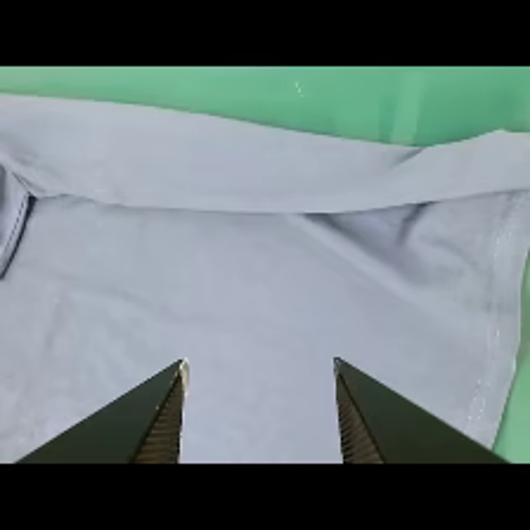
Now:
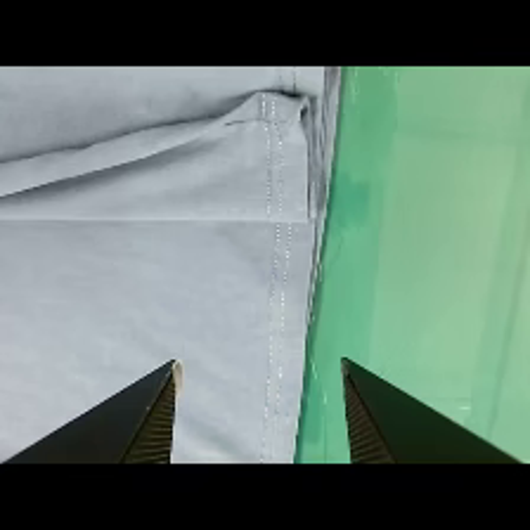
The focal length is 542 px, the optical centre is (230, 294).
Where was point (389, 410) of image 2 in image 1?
on the gripper
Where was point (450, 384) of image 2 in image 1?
out of view
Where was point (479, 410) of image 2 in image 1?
out of view
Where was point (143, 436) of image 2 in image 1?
on the gripper
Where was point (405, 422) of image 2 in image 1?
on the gripper
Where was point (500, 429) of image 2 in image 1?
out of view
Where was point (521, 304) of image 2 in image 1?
out of view
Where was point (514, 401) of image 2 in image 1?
out of view
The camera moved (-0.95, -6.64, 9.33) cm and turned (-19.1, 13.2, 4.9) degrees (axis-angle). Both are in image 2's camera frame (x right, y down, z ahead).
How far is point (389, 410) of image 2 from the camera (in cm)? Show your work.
In image 1: it moves with the camera, so can't triangulate
Estimated depth ≈ 13.1 cm
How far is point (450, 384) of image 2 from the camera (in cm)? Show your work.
In image 1: out of view, so can't triangulate
Estimated depth ≈ 31.5 cm
